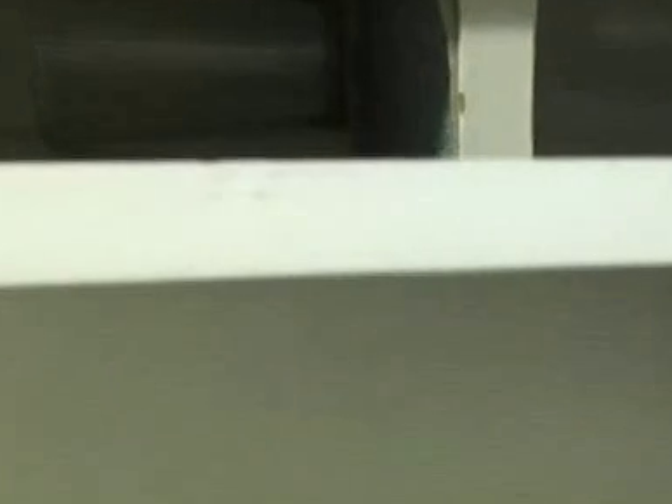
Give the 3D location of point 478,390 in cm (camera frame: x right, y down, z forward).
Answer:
(1.7, 1.7, 15.6)

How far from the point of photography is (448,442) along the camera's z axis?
6.25 inches

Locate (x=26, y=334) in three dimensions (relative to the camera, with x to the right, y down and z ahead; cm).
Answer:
(-3.3, 1.0, 15.2)

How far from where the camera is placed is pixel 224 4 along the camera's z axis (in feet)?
1.758

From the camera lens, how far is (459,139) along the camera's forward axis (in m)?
0.355

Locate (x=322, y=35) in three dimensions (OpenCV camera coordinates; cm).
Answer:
(-0.4, -8.7, 53.5)

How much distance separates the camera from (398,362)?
15.5cm

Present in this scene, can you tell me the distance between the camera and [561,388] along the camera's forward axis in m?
0.156

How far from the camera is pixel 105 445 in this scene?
0.517 feet

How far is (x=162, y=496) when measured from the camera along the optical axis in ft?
0.525

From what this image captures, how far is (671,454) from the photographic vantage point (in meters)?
0.160

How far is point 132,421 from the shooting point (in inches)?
6.17
